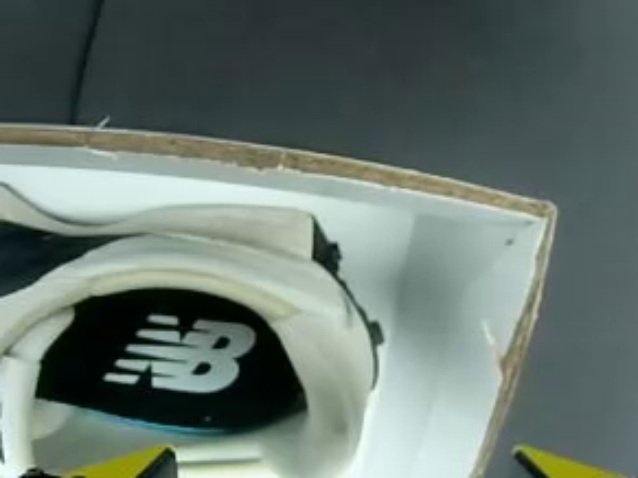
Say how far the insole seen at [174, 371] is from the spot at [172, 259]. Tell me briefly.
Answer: Close to 2.5 inches.
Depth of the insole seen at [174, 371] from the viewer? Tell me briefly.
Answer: Its depth is about 6.6 inches.
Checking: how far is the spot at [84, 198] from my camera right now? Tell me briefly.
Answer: Depth: 7.7 inches.
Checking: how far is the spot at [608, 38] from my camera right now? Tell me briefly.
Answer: About 9.1 inches.
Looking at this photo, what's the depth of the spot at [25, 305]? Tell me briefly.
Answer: Depth: 4.3 inches.
